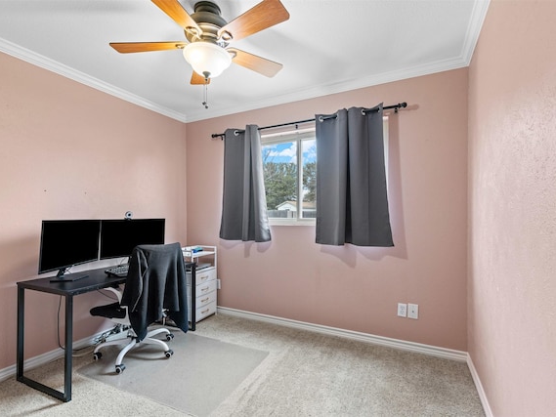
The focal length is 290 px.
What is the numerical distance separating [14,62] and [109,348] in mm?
2453

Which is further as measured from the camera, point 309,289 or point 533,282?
point 309,289

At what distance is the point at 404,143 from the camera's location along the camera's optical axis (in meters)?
2.56

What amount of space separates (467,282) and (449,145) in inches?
43.6

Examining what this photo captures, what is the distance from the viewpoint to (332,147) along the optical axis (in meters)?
2.77

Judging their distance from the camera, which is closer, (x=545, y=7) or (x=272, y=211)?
(x=545, y=7)

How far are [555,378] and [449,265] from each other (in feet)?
5.13

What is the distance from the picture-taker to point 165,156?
3.50 meters

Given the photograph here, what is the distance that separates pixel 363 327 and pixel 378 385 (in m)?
0.70

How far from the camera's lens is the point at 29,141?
2291 millimetres

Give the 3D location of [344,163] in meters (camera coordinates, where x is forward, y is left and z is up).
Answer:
(2.67, -0.61, 0.41)

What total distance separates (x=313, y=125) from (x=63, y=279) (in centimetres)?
256

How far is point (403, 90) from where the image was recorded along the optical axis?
101 inches

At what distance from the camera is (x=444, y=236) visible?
2402 millimetres

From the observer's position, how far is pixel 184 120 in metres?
3.77

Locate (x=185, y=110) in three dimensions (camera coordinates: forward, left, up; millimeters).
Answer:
(3593, 1153, 1214)

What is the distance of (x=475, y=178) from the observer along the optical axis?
6.73ft

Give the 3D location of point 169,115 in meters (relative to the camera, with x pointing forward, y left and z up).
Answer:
(3.57, 1.34, 1.14)

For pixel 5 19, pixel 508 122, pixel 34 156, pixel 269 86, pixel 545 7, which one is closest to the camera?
pixel 545 7

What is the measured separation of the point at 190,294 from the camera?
3097mm

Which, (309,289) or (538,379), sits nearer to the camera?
(538,379)

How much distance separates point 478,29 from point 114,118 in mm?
3152

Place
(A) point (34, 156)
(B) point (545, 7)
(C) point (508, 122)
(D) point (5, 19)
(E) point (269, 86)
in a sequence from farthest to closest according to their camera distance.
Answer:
(E) point (269, 86) > (A) point (34, 156) > (D) point (5, 19) > (C) point (508, 122) > (B) point (545, 7)
